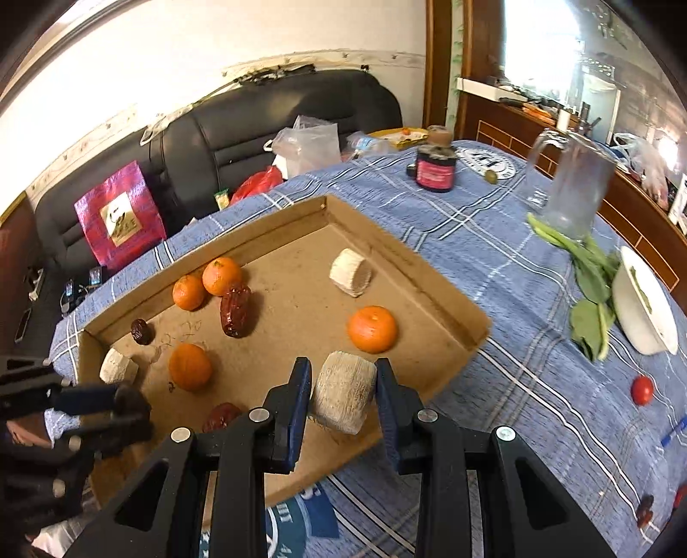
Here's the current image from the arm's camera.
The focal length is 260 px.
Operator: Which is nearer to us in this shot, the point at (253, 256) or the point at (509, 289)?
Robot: point at (509, 289)
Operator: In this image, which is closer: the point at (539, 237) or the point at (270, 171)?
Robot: point at (539, 237)
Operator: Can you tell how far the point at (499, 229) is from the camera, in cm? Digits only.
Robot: 27.1
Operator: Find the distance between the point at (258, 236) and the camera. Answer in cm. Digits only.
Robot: 24.3
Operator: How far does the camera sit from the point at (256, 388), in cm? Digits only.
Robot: 17.1
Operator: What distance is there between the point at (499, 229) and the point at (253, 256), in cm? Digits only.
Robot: 28.4
